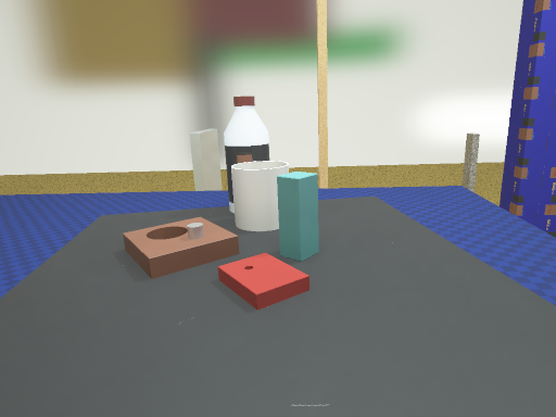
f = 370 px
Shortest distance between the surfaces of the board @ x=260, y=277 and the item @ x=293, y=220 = 1.0in
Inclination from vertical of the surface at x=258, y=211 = 0 degrees
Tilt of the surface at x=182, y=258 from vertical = 0 degrees
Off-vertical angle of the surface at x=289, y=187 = 0 degrees
